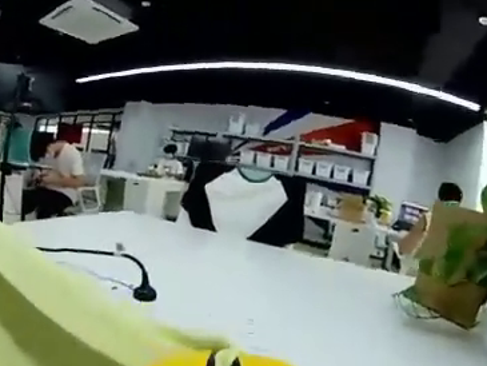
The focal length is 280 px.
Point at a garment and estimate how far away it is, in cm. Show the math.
Pixel: (258, 211)
Endpoints: (186, 193), (304, 215)
Span in the image = sqrt((304 - 186)^2 + (215 - 193)^2) = 120 px
Actual span: about 45.9 cm
Depth = focal length * actual span / span in the image = 280 * 45.9 / 120 = 107.1 cm
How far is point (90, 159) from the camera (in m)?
2.457
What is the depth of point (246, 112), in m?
5.201
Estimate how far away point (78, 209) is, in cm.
231.0
